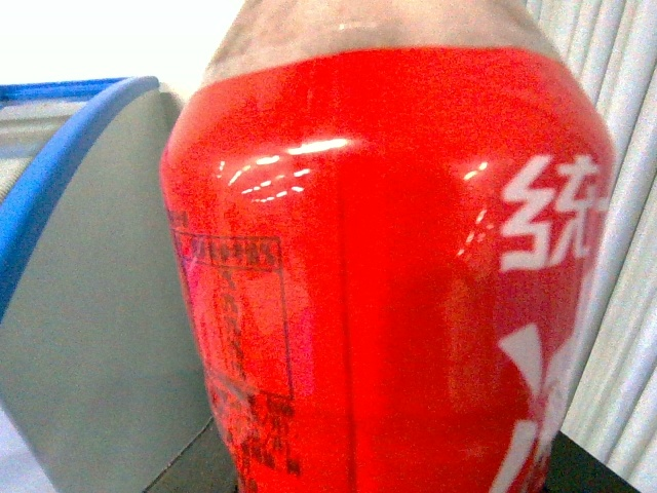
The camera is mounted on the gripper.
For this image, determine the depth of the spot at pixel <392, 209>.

8.3cm

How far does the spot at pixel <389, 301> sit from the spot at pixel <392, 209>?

1.9cm

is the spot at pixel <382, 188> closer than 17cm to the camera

Yep

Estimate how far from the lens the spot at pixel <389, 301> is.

8.1cm

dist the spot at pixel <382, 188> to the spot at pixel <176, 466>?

6.2cm

